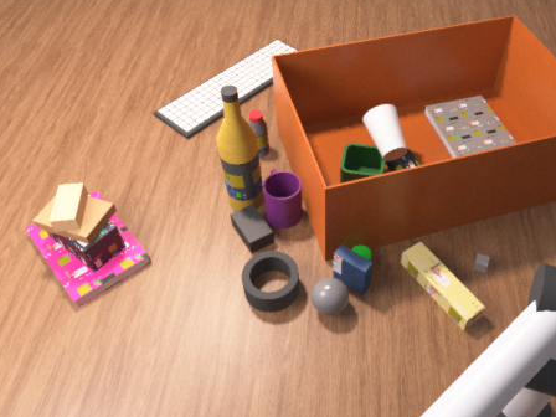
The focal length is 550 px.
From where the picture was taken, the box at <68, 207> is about 1.044 m away.
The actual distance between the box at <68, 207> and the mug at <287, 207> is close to 0.396 m.
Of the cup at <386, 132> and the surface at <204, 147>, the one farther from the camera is the surface at <204, 147>.
